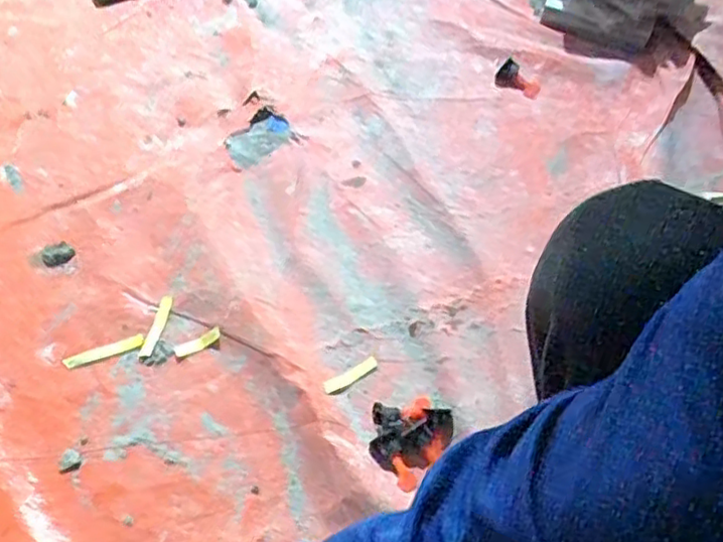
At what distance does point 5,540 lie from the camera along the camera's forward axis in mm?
614

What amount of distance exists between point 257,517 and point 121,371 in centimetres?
21.3

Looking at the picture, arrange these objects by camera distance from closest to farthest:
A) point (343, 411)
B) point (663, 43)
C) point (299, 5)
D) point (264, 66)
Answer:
point (343, 411), point (663, 43), point (264, 66), point (299, 5)

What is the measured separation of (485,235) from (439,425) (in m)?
0.23

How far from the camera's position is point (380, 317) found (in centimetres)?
72.7

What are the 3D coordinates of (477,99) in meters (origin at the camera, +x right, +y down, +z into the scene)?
(0.153, -0.225, 0.882)

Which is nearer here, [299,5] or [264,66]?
[264,66]

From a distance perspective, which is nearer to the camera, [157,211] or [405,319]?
[405,319]

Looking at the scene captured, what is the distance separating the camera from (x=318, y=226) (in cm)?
79.3

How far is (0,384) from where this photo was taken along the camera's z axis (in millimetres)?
701

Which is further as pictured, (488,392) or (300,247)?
(300,247)

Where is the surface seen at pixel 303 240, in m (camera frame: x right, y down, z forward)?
(-0.067, -0.036, 0.781)

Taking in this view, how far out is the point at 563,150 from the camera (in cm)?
84.2

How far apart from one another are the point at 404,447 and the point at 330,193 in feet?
1.06

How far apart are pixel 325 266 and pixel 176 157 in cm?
26.0

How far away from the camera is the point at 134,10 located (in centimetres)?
101.4

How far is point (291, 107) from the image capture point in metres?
0.88

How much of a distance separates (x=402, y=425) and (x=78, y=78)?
672mm

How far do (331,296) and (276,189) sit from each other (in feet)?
0.52

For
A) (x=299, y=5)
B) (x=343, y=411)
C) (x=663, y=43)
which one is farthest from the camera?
(x=299, y=5)

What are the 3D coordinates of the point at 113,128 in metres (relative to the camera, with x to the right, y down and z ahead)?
(-0.333, -0.191, 0.901)

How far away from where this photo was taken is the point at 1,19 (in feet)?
3.31

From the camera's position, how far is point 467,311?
2.372 feet
